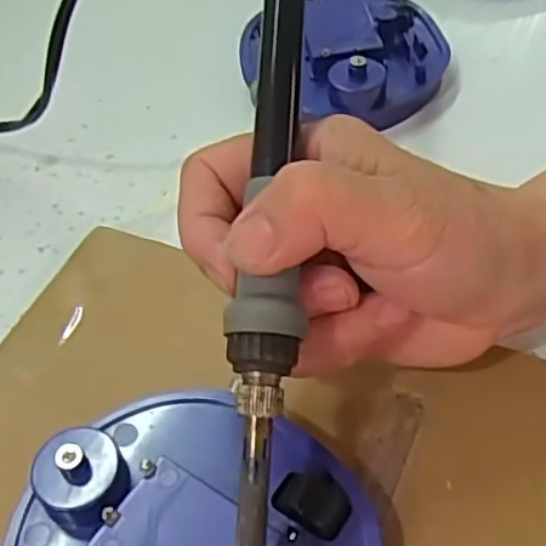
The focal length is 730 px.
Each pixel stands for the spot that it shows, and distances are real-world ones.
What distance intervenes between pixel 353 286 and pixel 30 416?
0.13 meters

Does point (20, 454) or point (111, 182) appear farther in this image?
point (111, 182)

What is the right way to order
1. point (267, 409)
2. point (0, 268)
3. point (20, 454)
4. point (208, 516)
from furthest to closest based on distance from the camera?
1. point (0, 268)
2. point (20, 454)
3. point (208, 516)
4. point (267, 409)

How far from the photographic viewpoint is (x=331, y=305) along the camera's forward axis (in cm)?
21.7

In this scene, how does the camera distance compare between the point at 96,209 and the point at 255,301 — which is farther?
the point at 96,209

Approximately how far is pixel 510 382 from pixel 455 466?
39mm

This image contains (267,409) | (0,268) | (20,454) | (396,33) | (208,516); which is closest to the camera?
(267,409)

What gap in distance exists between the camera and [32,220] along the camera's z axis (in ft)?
1.13

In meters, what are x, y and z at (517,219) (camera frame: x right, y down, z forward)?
(0.072, -0.016, 0.218)

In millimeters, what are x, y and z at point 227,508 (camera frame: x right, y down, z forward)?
(-14, 70, 217)

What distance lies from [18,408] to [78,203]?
0.378 feet

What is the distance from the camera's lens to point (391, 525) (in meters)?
0.23

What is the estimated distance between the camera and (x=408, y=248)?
0.20 meters

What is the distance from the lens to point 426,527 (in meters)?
0.23

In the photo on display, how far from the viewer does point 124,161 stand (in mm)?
365

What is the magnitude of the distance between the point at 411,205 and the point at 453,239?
1.7cm

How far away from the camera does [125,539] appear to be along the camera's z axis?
0.21 m

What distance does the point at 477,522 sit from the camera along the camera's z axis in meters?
0.23

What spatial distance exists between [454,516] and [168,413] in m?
0.10

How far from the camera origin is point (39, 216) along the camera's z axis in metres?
0.34

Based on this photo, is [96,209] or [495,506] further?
[96,209]

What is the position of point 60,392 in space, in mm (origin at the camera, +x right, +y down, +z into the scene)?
(-80, 45, 273)
